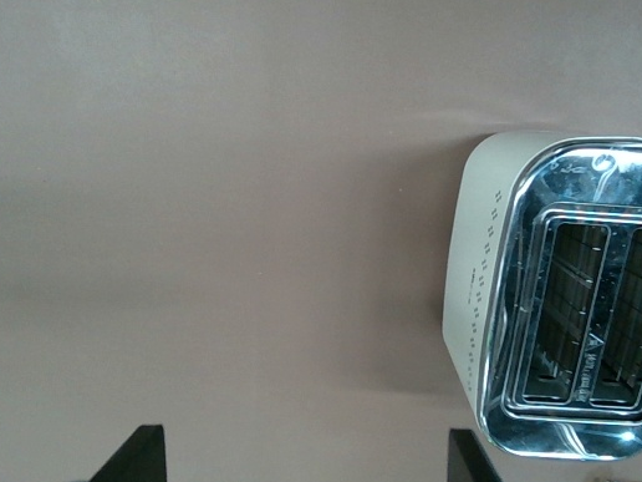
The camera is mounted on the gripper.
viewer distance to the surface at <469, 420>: 0.559 meters
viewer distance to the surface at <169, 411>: 0.578 meters
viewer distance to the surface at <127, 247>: 0.529 meters
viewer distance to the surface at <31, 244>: 0.535 meters
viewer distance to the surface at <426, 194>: 0.496 meters
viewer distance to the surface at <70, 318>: 0.555 meters
